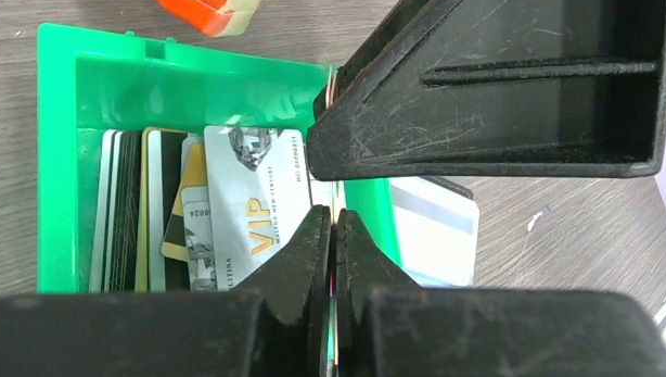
**Question:** The spot at pixel [17, 229] is how far from the camera?
**Answer:** 20 cm

**Question:** At what distance from the camera does the spot at pixel [448, 117] appear?
**Answer:** 12 cm

**Question:** At what distance from the camera does the spot at pixel [152, 216] appear?
**Answer:** 21 cm

**Question:** Give me the depth of the spot at pixel [343, 145].
**Answer:** 12 cm

**Question:** How far does the spot at pixel [425, 39] sit from the spot at pixel [448, 117]?
**Answer:** 2 cm

**Question:** Tell me the distance from the camera to the spot at pixel [53, 126].
**Answer:** 14 cm

**Question:** Report the depth value at the spot at pixel [7, 170].
**Answer:** 20 cm

**Question:** From the camera, how far is the spot at pixel [425, 39]?
**Answer:** 11 cm

